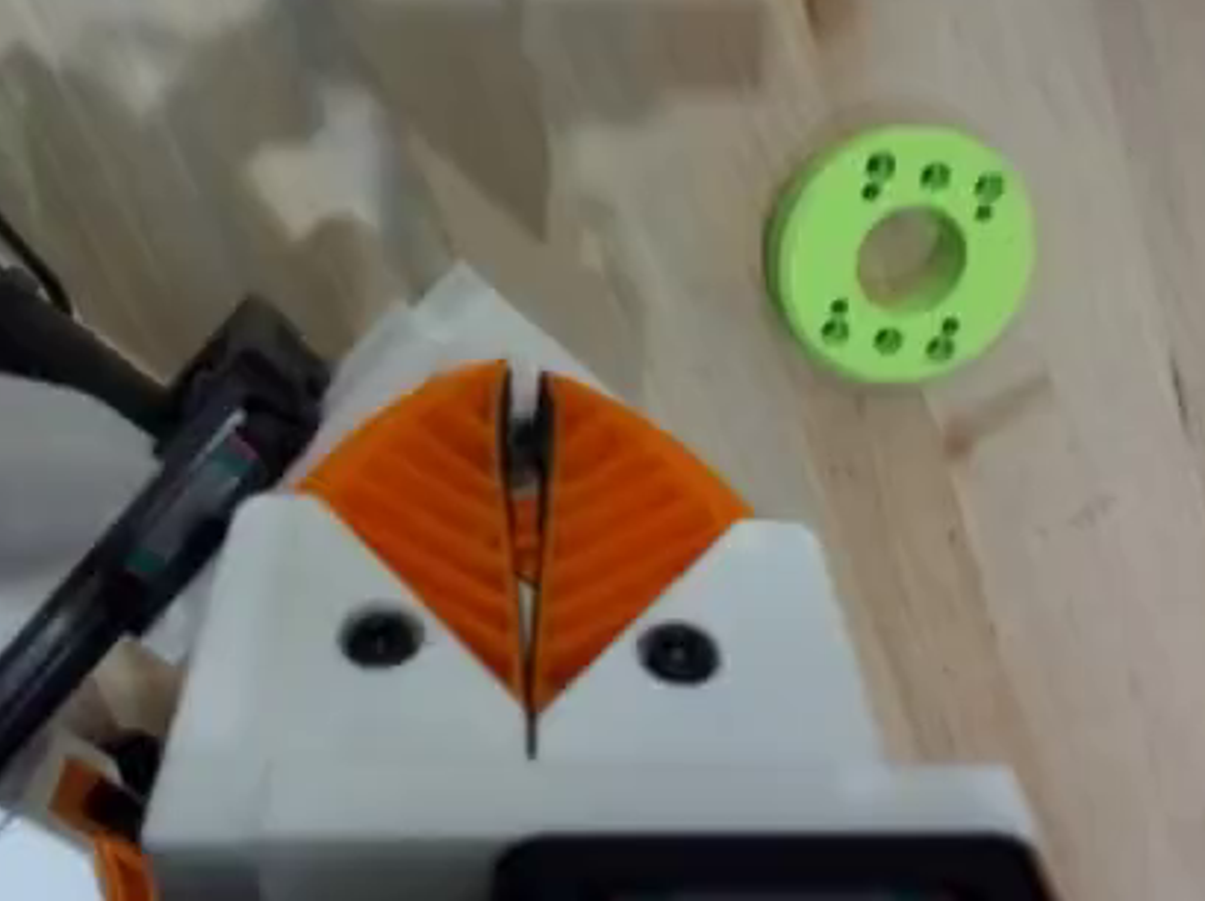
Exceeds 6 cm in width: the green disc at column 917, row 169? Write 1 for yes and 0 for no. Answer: 1
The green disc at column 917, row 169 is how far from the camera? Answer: 35.2 cm
